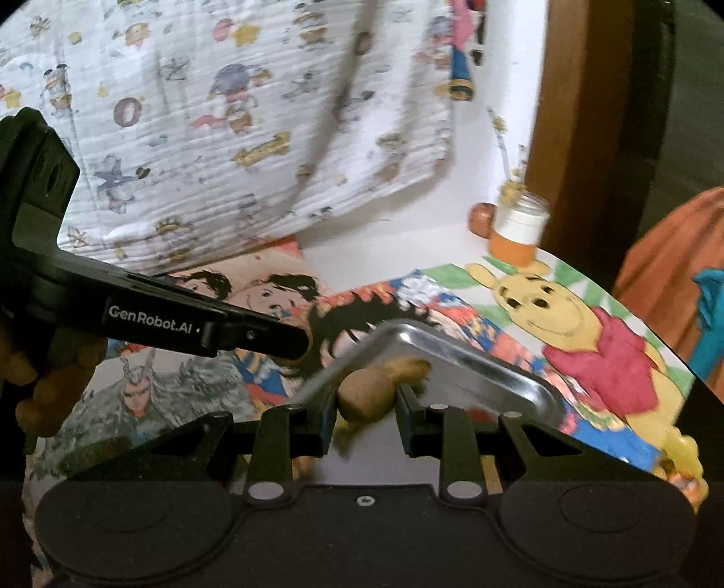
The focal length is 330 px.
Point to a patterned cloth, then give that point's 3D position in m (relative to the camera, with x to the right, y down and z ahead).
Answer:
(226,113), at (-0.152, -0.218, 0.303)

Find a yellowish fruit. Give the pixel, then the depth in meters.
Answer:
(409, 368), 0.279 meters

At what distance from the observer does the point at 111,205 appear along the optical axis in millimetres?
298

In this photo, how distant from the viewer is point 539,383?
280 millimetres

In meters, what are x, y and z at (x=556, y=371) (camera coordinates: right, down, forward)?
(0.190, 0.060, 0.296)

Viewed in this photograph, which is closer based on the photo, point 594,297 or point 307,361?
point 307,361

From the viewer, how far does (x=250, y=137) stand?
33.3cm

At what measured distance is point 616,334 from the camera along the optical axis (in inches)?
14.33

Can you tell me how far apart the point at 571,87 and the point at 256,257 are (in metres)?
0.545

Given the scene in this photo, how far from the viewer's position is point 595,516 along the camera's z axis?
0.039 meters

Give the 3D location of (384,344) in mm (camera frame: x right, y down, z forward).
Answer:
(19, 33, 335)

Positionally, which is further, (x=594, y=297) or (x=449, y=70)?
(x=594, y=297)

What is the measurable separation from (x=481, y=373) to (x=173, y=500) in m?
0.300

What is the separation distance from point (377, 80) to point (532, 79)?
0.286m

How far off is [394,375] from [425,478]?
87mm

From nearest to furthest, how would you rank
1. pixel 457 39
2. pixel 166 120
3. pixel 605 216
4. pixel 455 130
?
pixel 166 120, pixel 457 39, pixel 455 130, pixel 605 216

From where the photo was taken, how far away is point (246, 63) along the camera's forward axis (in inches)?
10.86

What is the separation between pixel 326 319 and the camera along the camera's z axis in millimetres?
365

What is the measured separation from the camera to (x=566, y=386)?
278 millimetres

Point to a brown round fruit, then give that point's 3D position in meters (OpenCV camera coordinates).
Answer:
(364, 395), at (0.000, 0.035, 0.136)
